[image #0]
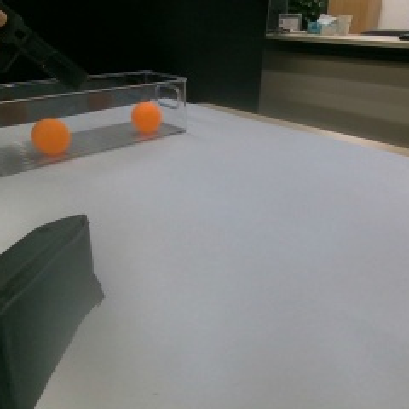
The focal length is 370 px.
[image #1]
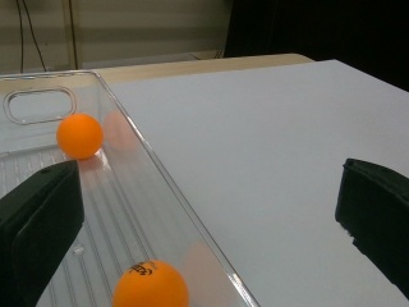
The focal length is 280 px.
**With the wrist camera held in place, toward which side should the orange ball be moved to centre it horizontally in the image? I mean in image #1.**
Right.

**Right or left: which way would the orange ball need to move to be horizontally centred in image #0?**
Right.

